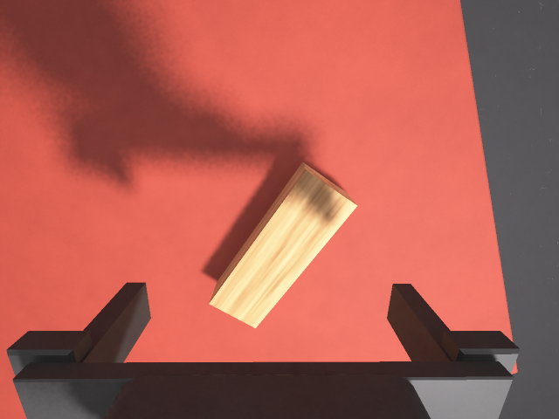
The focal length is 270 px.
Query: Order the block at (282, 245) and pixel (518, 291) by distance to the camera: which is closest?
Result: block at (282, 245)
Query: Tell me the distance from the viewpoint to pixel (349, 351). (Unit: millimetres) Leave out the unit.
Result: 243
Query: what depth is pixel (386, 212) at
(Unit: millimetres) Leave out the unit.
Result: 197
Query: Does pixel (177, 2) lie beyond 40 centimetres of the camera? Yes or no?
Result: no
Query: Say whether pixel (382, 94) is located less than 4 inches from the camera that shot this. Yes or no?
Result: no
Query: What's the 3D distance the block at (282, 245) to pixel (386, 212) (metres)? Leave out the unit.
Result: 0.081
